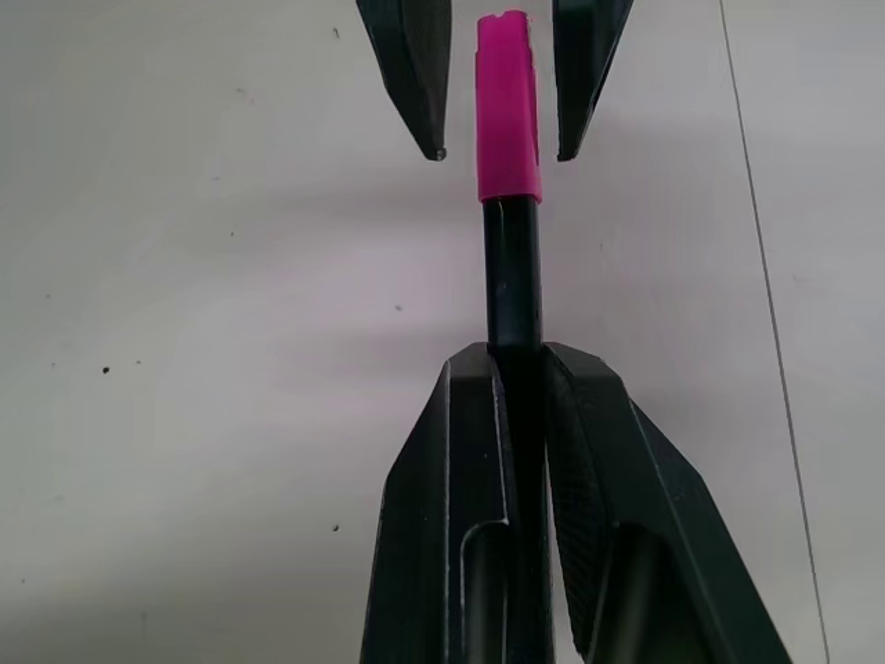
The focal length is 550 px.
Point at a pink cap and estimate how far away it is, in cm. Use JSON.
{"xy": [508, 169], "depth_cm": 10.0}
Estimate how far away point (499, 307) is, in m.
0.096
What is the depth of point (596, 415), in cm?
7.0
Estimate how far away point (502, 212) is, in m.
0.098
